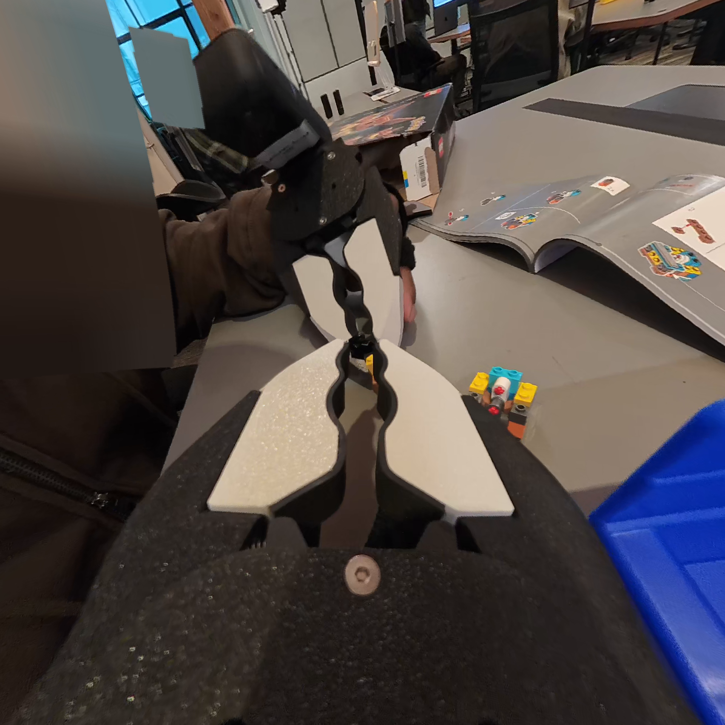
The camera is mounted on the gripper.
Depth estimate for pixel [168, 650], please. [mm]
42mm
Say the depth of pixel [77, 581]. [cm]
18.3cm
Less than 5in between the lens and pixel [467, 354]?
no
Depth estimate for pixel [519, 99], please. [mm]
609mm
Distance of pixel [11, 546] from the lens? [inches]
6.4in
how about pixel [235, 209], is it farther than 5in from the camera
yes
